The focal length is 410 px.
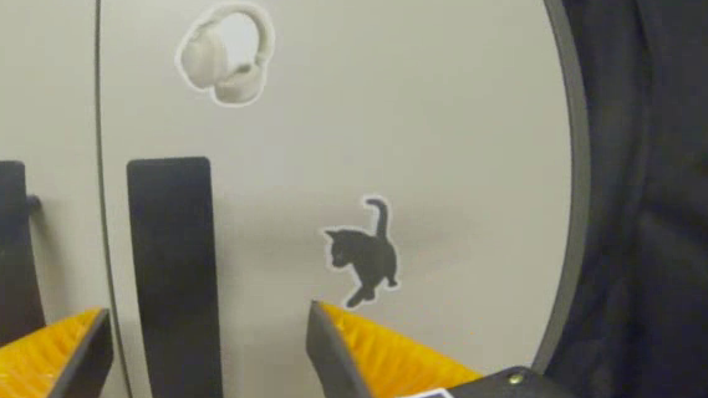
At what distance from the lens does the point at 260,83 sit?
16.3 centimetres

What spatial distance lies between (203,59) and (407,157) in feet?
0.348

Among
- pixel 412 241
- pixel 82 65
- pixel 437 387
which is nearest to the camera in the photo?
pixel 437 387

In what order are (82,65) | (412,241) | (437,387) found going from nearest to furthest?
(437,387)
(82,65)
(412,241)

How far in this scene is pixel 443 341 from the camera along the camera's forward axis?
0.207m

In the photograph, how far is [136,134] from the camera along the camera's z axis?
147mm

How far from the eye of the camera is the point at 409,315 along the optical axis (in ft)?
0.649

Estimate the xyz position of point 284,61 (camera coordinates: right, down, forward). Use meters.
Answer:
(-0.029, -0.069, 0.166)

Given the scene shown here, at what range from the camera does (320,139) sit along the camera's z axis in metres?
0.173

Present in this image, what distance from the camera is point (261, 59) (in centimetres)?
16.3

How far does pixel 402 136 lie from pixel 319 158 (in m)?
0.042

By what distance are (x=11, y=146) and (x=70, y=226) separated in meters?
0.052

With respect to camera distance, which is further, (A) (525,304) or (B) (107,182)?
(A) (525,304)

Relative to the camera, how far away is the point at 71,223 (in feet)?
0.462

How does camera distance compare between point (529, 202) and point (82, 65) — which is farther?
point (529, 202)

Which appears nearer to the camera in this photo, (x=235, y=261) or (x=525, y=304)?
(x=235, y=261)

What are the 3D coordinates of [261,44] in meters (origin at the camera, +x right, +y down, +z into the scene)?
(-0.038, -0.078, 0.162)

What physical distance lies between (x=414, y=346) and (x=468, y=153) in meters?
0.112

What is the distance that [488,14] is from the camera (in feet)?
0.641

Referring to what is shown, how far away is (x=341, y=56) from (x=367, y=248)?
0.327 feet

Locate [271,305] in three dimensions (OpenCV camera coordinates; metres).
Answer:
(-0.034, 0.056, 0.175)

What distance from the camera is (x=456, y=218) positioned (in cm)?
19.9

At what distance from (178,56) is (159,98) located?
23 mm
